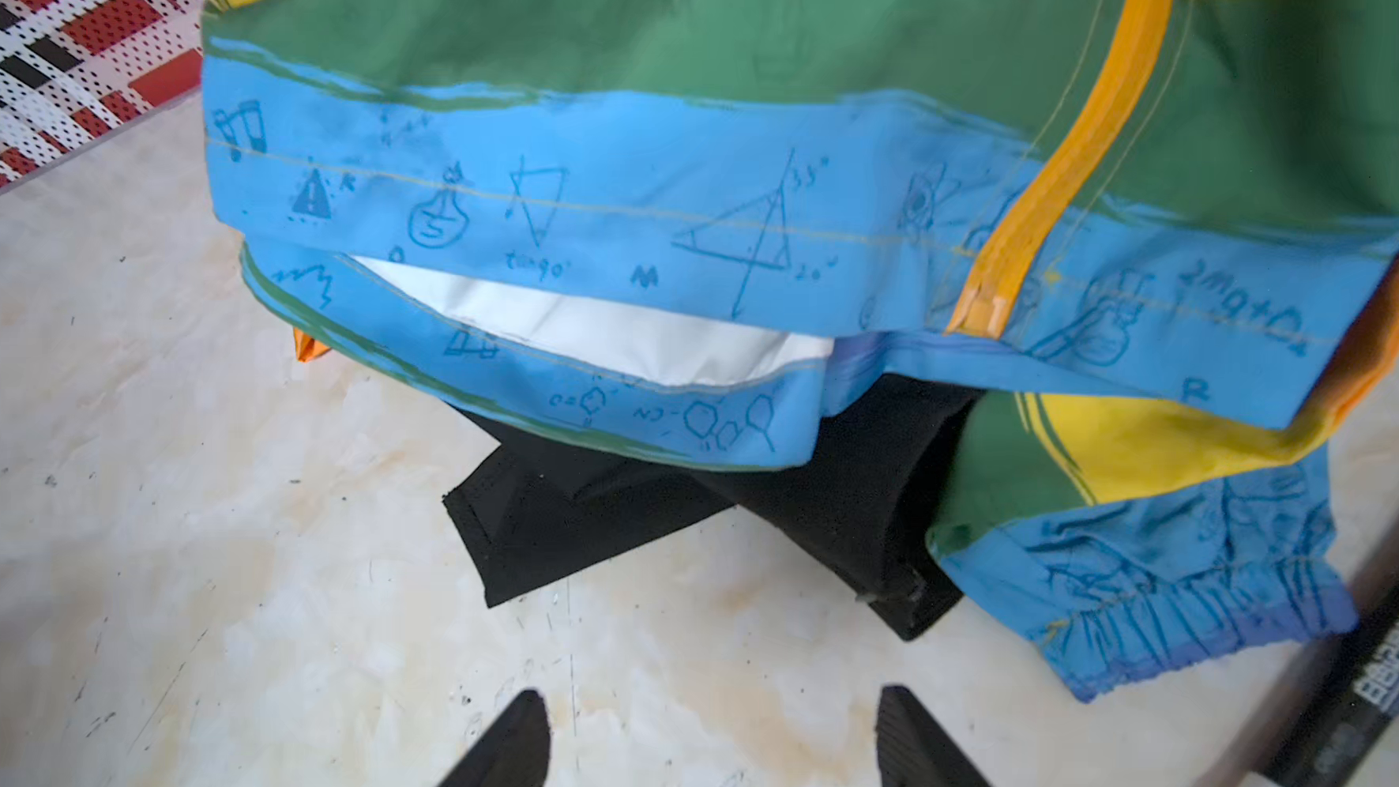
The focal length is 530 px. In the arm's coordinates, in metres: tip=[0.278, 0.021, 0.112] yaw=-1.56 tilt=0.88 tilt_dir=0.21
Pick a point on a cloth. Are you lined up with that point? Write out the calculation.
Cloth: at (1148, 585)
Spot straight below the gripper: (779, 692)
Gap right in the image: about 0.110 m
Gap up in the image: about 0.028 m
Image right, in the arm's axes = (cos(yaw), sin(yaw)) = (cos(-1.56), sin(-1.56)) = (0.011, -1.000)
Image up, in the arm's axes = (-sin(yaw), cos(yaw)) = (1.000, 0.011)
Move = gap right * image right + gap up * image up = 0.110 * (0.011, -1.000) + 0.028 * (1.000, 0.011) = (0.029, -0.110) m
New position = tip + move = (0.278, 0.021) + (0.029, -0.110) = (0.307, -0.089) m
Distance to move = sqrt(0.029^2 + (-0.110)^2) = 0.114 m
Lined up (within 0.02 m)? 0.114 >= 0.02, so no
